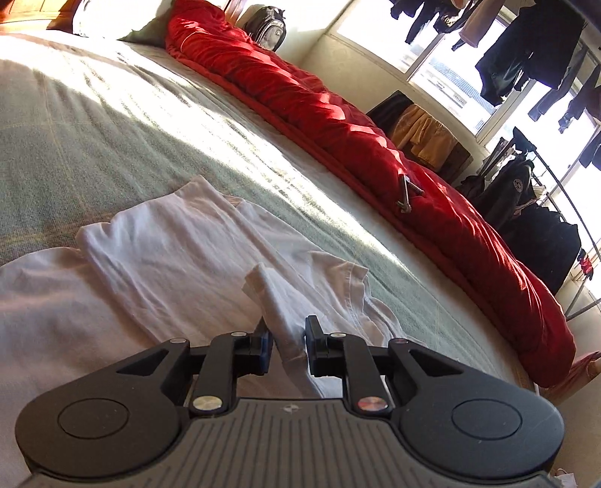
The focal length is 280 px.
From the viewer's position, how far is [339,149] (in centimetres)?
57.8

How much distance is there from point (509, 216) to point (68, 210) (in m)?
1.505

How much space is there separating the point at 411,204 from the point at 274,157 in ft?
1.030

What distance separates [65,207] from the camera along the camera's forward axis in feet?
0.484

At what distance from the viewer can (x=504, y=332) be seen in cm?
53.6

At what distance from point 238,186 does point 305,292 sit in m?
0.155

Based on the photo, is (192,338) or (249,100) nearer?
(192,338)

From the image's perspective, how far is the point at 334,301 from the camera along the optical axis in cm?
24.9

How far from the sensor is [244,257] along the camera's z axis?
219 millimetres

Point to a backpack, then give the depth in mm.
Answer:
(266,26), 1187 mm

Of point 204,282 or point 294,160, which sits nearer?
point 204,282

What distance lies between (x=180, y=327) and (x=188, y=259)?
5.6 centimetres

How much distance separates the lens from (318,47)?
191.1cm

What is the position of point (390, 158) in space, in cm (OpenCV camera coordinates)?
(23.5, -23.8, 60.6)

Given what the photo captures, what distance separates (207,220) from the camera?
0.718 feet

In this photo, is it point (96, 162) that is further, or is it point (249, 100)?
point (249, 100)

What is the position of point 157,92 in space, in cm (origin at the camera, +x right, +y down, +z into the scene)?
(-22.9, -28.6, 37.9)

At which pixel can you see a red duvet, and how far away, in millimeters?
[338, 124], 581 millimeters

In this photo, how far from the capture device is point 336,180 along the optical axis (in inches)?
21.33
